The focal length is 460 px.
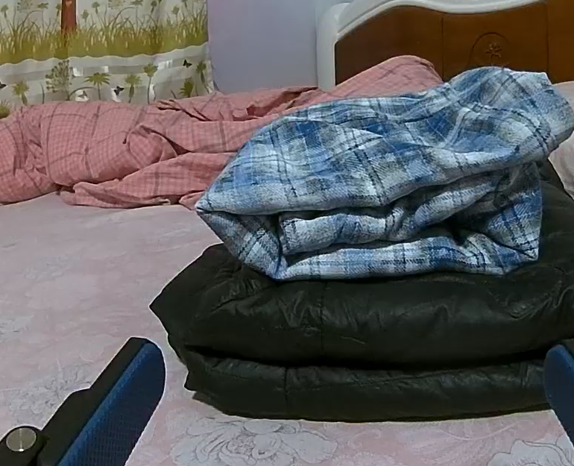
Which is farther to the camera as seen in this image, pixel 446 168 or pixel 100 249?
pixel 100 249

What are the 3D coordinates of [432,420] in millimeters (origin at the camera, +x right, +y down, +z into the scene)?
(77, 105, 229)

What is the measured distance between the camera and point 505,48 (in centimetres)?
81.8

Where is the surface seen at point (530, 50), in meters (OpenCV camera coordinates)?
(0.473, -0.362, 0.760)

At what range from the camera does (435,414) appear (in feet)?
0.724

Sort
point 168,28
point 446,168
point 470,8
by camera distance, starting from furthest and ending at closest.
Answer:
point 168,28, point 470,8, point 446,168

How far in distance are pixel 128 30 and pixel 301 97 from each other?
0.599 meters

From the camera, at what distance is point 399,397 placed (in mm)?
218

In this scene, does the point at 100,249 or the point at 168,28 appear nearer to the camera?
the point at 100,249

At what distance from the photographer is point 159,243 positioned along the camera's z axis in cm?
58.8

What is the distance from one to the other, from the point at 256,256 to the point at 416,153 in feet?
0.314

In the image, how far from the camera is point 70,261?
0.543 m

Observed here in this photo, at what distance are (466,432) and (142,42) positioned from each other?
4.209ft

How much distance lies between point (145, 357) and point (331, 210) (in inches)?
5.59

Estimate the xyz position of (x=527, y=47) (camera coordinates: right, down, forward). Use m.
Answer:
(0.470, -0.370, 0.766)

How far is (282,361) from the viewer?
0.230m

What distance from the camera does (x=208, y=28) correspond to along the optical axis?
1.318m

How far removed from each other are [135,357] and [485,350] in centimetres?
16.2

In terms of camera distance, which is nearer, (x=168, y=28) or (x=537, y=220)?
(x=537, y=220)

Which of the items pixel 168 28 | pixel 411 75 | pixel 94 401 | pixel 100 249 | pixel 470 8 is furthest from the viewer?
pixel 168 28

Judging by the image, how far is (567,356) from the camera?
92mm

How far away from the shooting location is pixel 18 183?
0.905m

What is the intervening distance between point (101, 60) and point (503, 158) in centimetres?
122.8
